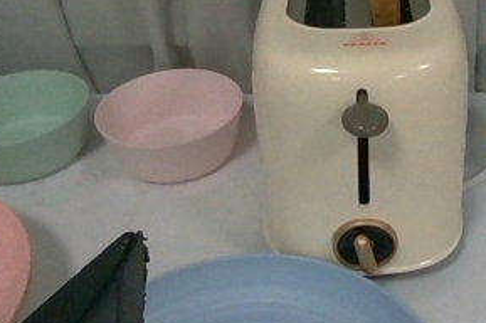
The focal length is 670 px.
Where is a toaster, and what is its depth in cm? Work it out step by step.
Pixel: (362, 103)
Opposite edges: (254, 106), (466, 106)
Apparent span = 466 - 254 = 212 px
True span: about 12.1 cm
Depth = focal length * true span / apparent span = 670 * 12.1 / 212 = 38.2 cm
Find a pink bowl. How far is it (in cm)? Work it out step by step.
Pixel: (167, 123)
Opposite edges: (96, 126), (237, 126)
Apparent span = 237 - 96 = 141 px
True span: about 11.1 cm
Depth = focal length * true span / apparent span = 670 * 11.1 / 141 = 52.7 cm
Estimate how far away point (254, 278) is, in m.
0.412
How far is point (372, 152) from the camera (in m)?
0.370
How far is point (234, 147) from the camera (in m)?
0.559
